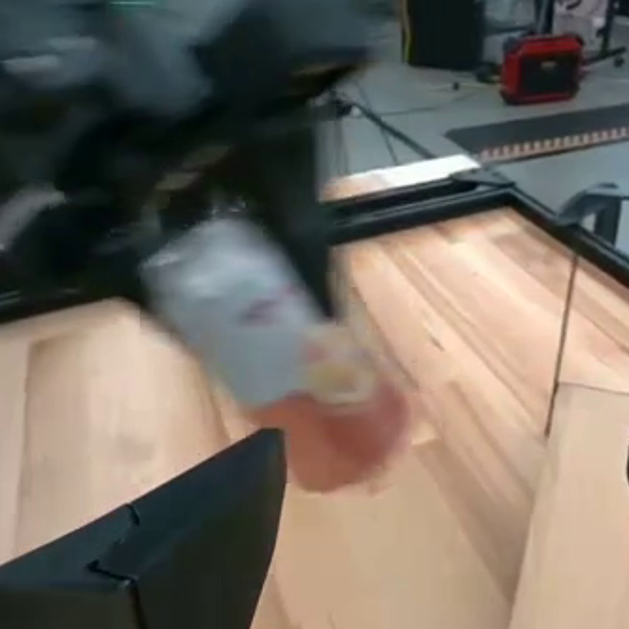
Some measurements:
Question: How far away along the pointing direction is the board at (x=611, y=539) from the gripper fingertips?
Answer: 16.3 centimetres

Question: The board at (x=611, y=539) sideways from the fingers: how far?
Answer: 9.4 centimetres to the right

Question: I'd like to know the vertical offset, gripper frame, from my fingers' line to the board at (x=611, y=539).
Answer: 14.8 centimetres down

